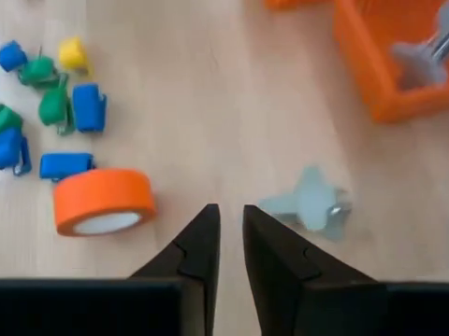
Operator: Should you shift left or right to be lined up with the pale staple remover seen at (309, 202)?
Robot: Right.
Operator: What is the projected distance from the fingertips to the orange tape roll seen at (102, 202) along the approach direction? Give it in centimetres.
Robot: 5.3 centimetres.
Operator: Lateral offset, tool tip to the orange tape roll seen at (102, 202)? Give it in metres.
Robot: Left: 0.067 metres.
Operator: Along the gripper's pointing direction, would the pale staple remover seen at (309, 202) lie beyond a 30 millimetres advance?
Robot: Yep.
